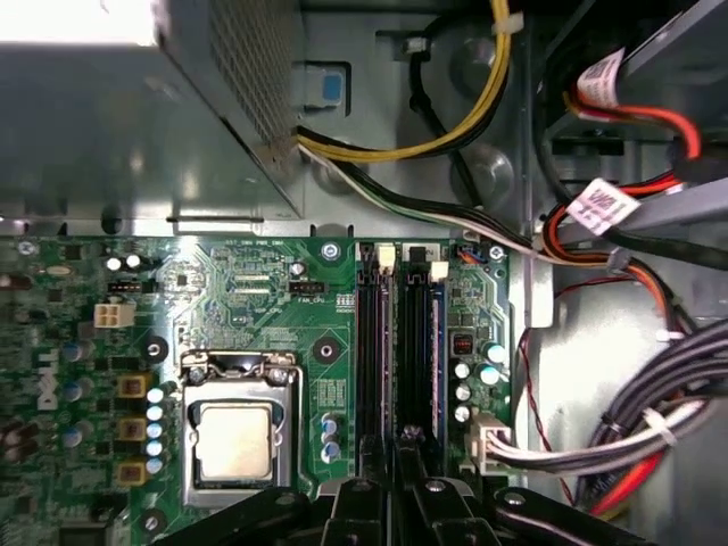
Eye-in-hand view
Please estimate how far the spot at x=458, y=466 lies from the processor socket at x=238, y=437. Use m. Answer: Approximately 0.093 m.
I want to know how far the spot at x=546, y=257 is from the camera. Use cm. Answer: Somewhere near 18.7 cm.
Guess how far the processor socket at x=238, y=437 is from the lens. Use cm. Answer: Looks like 19.1 cm.
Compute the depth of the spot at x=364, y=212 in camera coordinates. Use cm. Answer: It's about 20.9 cm away.
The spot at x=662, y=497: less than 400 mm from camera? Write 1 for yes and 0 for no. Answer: 1
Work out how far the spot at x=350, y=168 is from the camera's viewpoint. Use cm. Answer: Approximately 18.8 cm.
